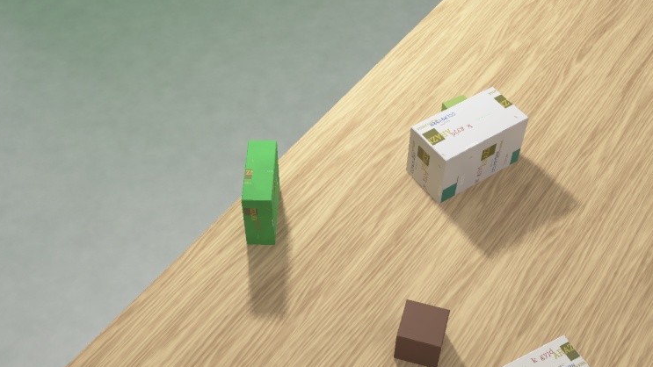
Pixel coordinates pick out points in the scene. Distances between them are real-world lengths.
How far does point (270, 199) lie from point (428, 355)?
0.223m

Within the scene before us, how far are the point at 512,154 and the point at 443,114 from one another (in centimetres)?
10.4

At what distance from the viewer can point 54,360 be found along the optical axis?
1807 mm

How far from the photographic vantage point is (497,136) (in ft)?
2.923

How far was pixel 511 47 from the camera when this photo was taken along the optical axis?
1100mm

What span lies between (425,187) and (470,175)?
0.054m

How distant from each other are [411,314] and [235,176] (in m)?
1.437

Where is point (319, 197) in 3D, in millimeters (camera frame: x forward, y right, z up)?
(925, -8, -17)

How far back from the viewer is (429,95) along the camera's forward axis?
1.038 m

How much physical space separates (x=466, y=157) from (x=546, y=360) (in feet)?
0.938

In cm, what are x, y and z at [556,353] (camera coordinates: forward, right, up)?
(66.2, 19.2, -14.2)

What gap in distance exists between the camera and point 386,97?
103.5 centimetres

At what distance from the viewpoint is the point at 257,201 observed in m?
0.823

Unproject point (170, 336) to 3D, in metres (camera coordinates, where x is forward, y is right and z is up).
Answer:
(0.807, -0.156, -0.154)

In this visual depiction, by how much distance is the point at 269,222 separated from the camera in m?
0.850

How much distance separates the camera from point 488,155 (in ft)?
2.983

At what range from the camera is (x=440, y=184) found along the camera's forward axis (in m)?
0.895
